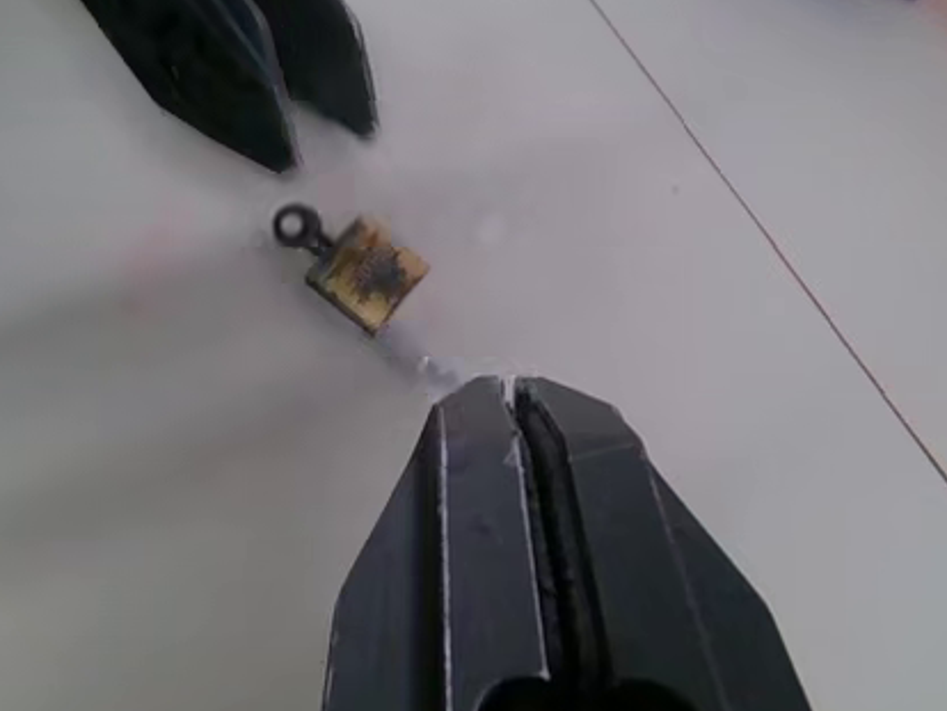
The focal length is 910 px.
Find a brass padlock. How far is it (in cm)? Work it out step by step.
Position in the image: (362, 270)
Endpoints: (286, 209), (401, 300)
Span in the image = √((401 − 286)² + (300 − 209)²) = 147 px
Real span ≈ 3.7 cm
Depth = focal length × real span / span in the image = 910 × 3.7 / 147 = 22.9 cm
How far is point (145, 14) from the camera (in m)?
0.182
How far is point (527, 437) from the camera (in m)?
0.081
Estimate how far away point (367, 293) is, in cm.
22.2
